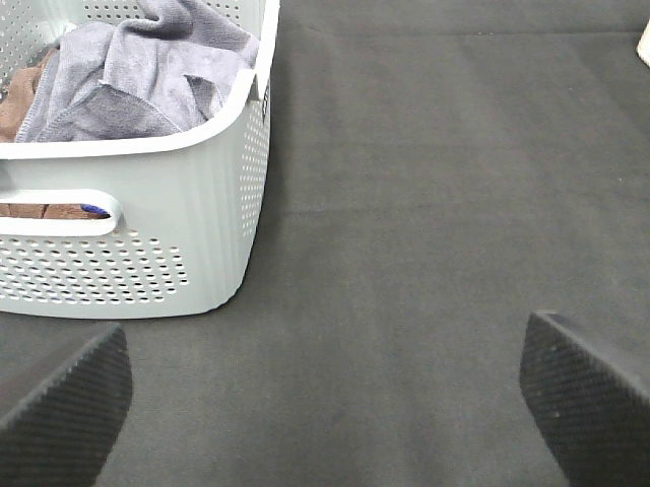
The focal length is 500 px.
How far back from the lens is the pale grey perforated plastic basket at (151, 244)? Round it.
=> I'd say 12 inches.
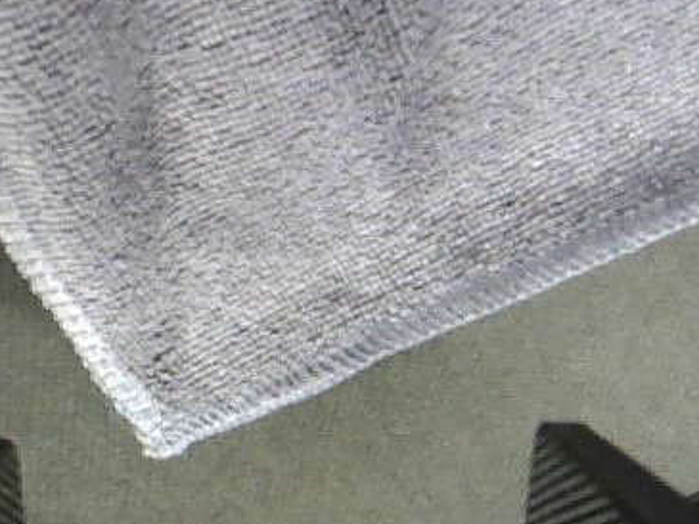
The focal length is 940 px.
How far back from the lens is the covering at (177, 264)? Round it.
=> I'd say 6 inches.
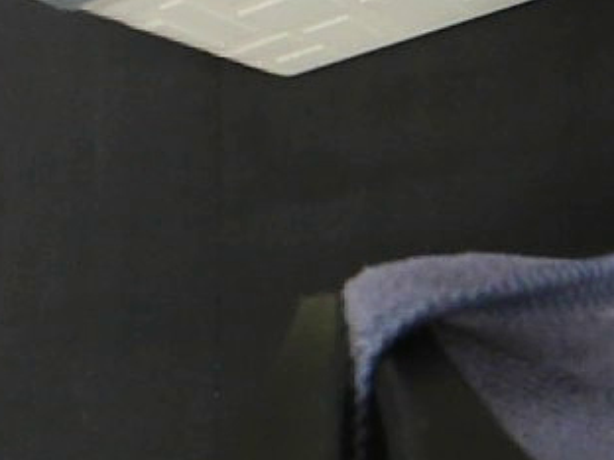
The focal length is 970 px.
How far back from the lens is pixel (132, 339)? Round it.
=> I'd say 28 inches.
